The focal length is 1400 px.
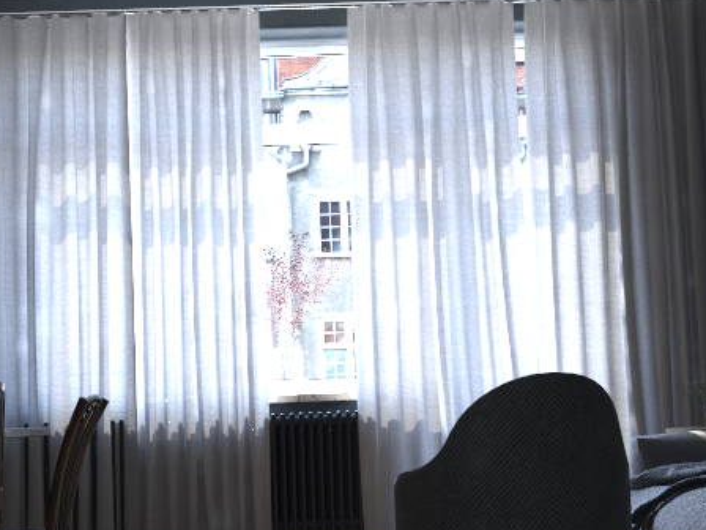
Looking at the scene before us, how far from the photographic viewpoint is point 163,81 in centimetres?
704

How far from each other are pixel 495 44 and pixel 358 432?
2049 mm

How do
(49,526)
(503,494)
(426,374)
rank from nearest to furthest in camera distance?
(503,494), (49,526), (426,374)

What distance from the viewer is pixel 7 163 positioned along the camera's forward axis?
704cm

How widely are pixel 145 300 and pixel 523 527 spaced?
12.6ft

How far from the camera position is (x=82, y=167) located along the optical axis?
7.05m

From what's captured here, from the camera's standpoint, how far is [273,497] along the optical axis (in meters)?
6.86

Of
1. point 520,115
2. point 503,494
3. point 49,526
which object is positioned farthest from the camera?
point 520,115

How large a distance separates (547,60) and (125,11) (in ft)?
6.99

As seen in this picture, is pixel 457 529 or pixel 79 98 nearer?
pixel 457 529

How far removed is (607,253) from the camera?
687 cm

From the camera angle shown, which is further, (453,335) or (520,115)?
(520,115)

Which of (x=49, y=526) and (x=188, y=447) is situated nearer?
(x=49, y=526)

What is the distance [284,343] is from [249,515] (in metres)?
0.88

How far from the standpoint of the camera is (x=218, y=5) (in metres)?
7.29

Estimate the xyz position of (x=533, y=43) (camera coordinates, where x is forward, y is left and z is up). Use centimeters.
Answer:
(704, -91, 112)

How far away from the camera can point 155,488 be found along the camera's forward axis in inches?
270

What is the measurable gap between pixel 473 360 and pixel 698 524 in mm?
2567

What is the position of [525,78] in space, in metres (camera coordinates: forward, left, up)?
(7.03, -0.87, 0.94)

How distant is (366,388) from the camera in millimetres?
6871

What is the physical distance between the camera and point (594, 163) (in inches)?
274

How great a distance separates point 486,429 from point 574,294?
3.58m

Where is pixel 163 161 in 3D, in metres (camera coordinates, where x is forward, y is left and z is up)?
(6.99, 0.93, 0.51)
